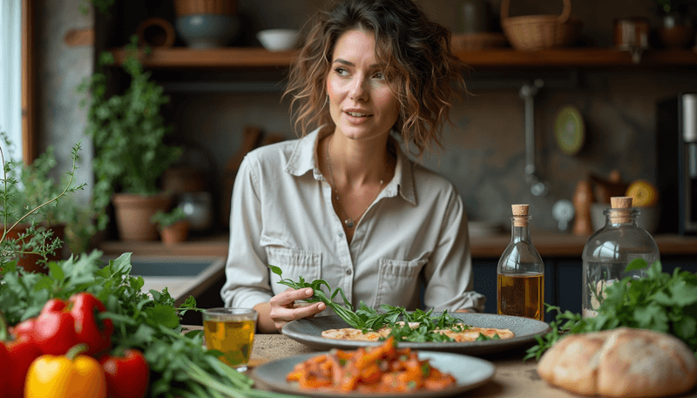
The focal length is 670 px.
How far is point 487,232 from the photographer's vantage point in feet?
10.6

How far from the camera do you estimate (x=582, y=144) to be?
3.48 m

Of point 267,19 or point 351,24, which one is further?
point 267,19

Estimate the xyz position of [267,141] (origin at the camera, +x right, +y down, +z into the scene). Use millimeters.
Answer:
(-416, -297, 3471)

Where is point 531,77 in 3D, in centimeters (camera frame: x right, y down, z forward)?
(95, -63, 352)

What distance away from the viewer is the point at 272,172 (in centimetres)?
182

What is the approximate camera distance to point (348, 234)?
180 centimetres

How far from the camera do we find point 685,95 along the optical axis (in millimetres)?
3020

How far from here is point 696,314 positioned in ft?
2.96

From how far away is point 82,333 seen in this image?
0.78 metres

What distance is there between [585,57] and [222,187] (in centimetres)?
193

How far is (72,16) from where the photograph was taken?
9.75 feet

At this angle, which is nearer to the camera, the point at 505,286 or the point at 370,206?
the point at 505,286

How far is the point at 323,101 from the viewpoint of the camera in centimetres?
186

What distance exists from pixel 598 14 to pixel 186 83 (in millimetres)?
2176

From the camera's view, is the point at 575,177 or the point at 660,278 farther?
the point at 575,177

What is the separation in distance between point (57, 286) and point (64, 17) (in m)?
2.46

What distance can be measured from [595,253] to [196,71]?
9.12 ft

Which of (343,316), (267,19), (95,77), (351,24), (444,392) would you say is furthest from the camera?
(267,19)

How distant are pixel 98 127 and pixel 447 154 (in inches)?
68.7

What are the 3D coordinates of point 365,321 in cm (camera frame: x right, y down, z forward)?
(3, 21, 117)

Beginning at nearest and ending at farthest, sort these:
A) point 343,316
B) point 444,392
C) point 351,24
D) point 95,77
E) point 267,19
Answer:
point 444,392
point 343,316
point 351,24
point 95,77
point 267,19

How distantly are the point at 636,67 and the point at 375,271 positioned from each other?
2.34 metres
